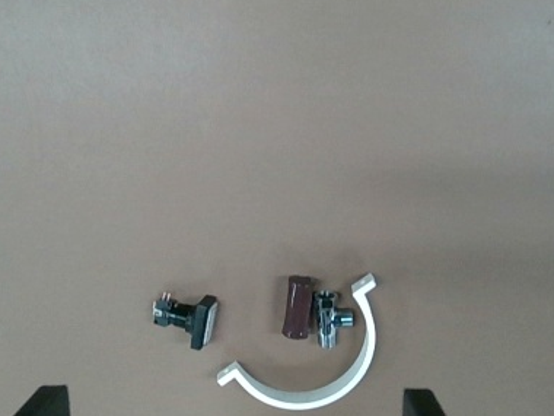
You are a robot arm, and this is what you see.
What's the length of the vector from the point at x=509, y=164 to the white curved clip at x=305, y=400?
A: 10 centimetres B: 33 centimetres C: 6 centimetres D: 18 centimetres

B: 33 centimetres

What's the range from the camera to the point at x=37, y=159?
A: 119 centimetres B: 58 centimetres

B: 58 centimetres

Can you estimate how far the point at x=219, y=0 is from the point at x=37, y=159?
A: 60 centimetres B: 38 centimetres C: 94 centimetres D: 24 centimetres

D: 24 centimetres

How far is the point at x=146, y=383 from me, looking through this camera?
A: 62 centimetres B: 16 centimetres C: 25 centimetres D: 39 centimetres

A: 62 centimetres

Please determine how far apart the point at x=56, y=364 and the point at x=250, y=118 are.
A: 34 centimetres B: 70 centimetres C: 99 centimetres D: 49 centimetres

A: 34 centimetres

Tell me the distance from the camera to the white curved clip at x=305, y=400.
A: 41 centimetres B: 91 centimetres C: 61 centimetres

C: 61 centimetres

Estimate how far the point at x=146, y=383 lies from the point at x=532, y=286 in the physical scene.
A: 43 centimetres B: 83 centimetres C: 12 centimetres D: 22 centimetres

A: 43 centimetres

